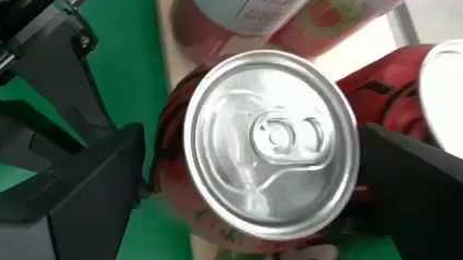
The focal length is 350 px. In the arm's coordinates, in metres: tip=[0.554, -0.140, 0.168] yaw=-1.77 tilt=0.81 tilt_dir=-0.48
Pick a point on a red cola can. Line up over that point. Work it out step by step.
Red cola can: pixel (259, 158)
Going straight down, the gripper lands at: (259, 139)
Offset right in the image ≈ -0.007 m
Offset up in the image ≈ -0.009 m
Image right, in the arm's axes = (cos(yaw), sin(yaw)) = (cos(-1.77), sin(-1.77)) = (-0.198, -0.980)
Image up, in the arm's axes = (-sin(yaw), cos(yaw)) = (0.980, -0.198)
Move = offset right * image right + offset up * image up = -0.007 * (-0.198, -0.980) + (-0.009) * (0.980, -0.198) = (-0.007, 0.009) m
Goal = tip + move = (0.554, -0.140) + (-0.007, 0.009) = (0.547, -0.131) m
Distance to move = sqrt((-0.007)^2 + 0.009^2) = 0.011 m
Lined up before moving (within 0.02 m)? 0.011 < 0.02, so yes
